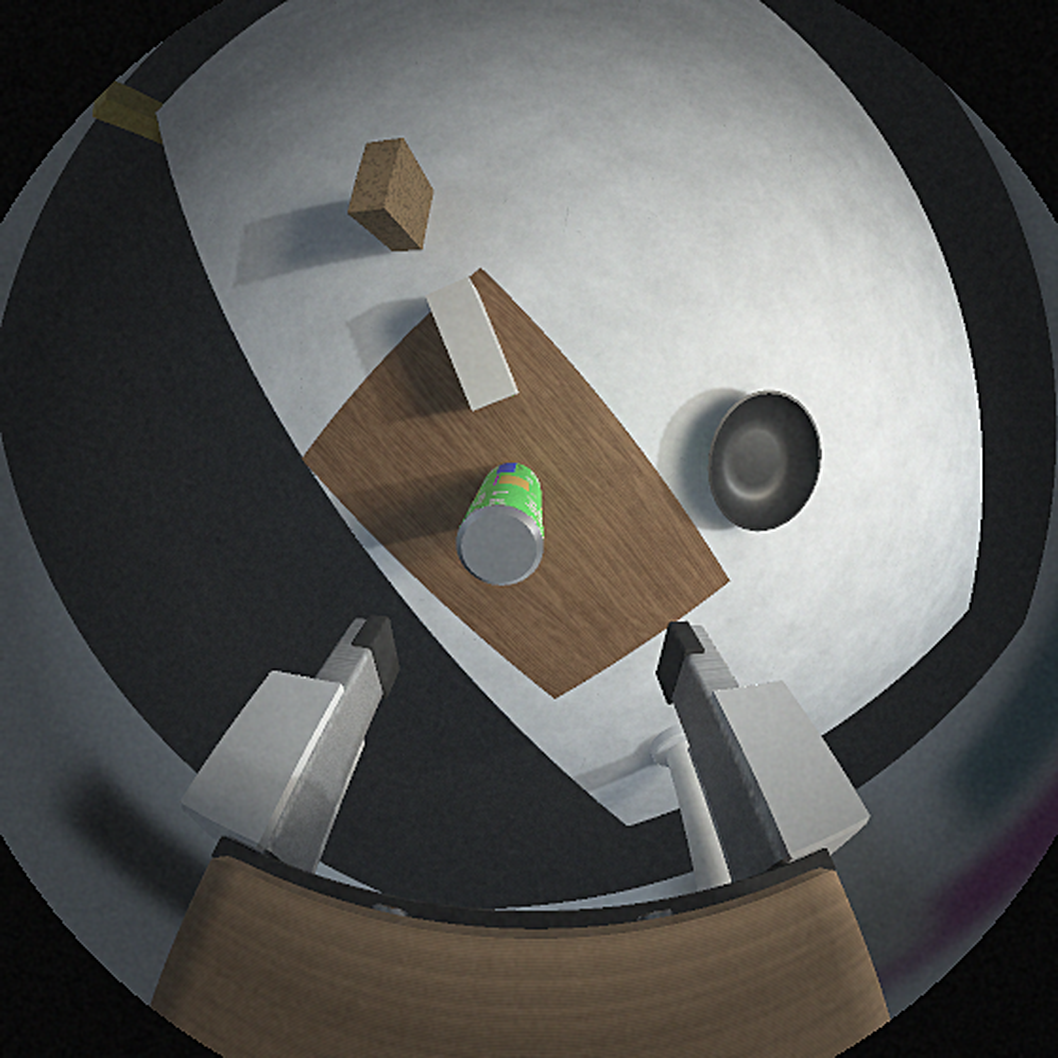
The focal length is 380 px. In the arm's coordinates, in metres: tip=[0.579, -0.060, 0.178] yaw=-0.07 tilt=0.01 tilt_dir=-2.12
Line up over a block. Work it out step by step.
Block: pixel (471, 344)
Where the gripper would land: (531, 525)
Offset right in the picture ≈ -0.047 m
Offset up in the picture ≈ 0.111 m
Picture right, in the arm's axes = (cos(yaw), sin(yaw)) = (cos(-0.07), sin(-0.07)) = (0.998, -0.070)
Picture up, in the arm's axes = (-sin(yaw), cos(yaw)) = (0.070, 0.998)
Move = offset right × picture right + offset up × picture up = -0.047 × (0.998, -0.070) + 0.111 × (0.070, 0.998) = (-0.039, 0.114) m
Target = tip + move = (0.579, -0.060) + (-0.039, 0.114) = (0.540, 0.054) m
Distance to move = √((-0.039)² + 0.114²) = 0.120 m
Lined up before moving (within 0.02 m)? 0.120 ≥ 0.02, so no
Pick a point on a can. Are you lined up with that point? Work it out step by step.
Can: pixel (503, 528)
Where the gripper would land: (531, 525)
Offset right in the picture ≈ -0.016 m
Offset up in the picture ≈ -0.001 m
Picture right, in the arm's axes = (cos(yaw), sin(yaw)) = (cos(-0.07), sin(-0.07)) = (0.998, -0.070)
Picture up, in the arm's axes = (-sin(yaw), cos(yaw)) = (0.070, 0.998)
Move = offset right × picture right + offset up × picture up = -0.016 × (0.998, -0.070) + (-0.001) × (0.070, 0.998) = (-0.016, 0.000) m
Target = tip + move = (0.579, -0.060) + (-0.016, 0.000) = (0.563, -0.060) m
Distance to move = √((-0.016)² + 0.000²) = 0.016 m
Lined up (within 0.02 m)? 0.016 < 0.02, so yes
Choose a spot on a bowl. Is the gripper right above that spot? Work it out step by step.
Bowl: pixel (764, 460)
Where the gripper would land: (531, 525)
Offset right in the picture ≈ 0.234 m
Offset up in the picture ≈ 0.029 m
Picture right, in the arm's axes = (cos(yaw), sin(yaw)) = (cos(-0.07), sin(-0.07)) = (0.998, -0.070)
Picture up, in the arm's axes = (-sin(yaw), cos(yaw)) = (0.070, 0.998)
Move = offset right × picture right + offset up × picture up = 0.234 × (0.998, -0.070) + 0.029 × (0.070, 0.998) = (0.236, 0.013) m
Target = tip + move = (0.579, -0.060) + (0.236, 0.013) = (0.815, -0.047) m
Distance to move = √(0.236² + 0.013²) = 0.236 m
Lined up (within 0.02 m)? 0.236 ≥ 0.02, so no
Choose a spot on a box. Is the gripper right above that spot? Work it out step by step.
Box: pixel (392, 195)
Where the gripper would land: (531, 525)
Offset right in the picture ≈ -0.102 m
Offset up in the picture ≈ 0.226 m
Picture right, in the arm's axes = (cos(yaw), sin(yaw)) = (cos(-0.07), sin(-0.07)) = (0.998, -0.070)
Picture up, in the arm's axes = (-sin(yaw), cos(yaw)) = (0.070, 0.998)
Move = offset right × picture right + offset up × picture up = -0.102 × (0.998, -0.070) + 0.226 × (0.070, 0.998) = (-0.086, 0.233) m
Target = tip + move = (0.579, -0.060) + (-0.086, 0.233) = (0.493, 0.173) m
Distance to move = √((-0.086)² + 0.233²) = 0.248 m
Lined up (within 0.02 m)? 0.248 ≥ 0.02, so no
